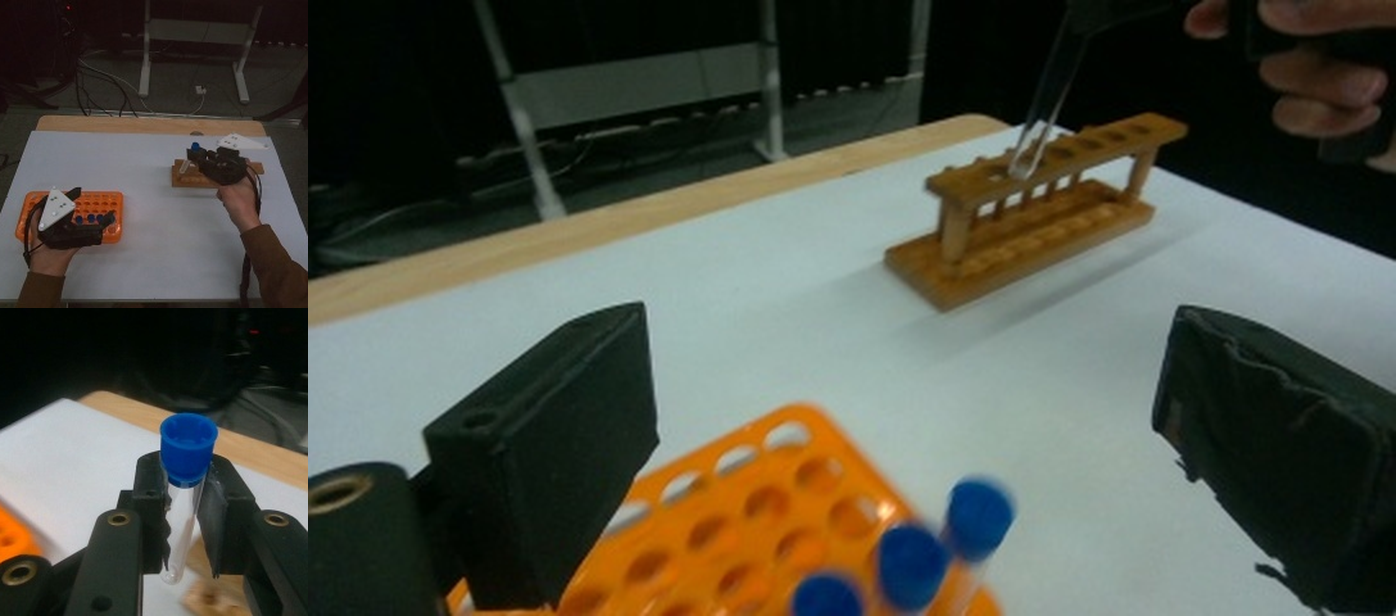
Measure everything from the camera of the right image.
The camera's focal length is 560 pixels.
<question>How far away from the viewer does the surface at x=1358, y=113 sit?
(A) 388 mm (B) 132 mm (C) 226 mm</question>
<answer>C</answer>
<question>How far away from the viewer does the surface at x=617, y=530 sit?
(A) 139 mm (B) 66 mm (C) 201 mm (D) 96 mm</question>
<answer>C</answer>
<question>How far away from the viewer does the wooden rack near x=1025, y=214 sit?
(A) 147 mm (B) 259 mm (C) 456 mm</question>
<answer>C</answer>
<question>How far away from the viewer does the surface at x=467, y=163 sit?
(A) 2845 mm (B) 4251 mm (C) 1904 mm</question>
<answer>C</answer>
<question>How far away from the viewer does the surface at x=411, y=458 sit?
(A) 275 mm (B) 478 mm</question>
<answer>A</answer>
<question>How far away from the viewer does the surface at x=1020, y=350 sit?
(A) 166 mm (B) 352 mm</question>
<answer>B</answer>
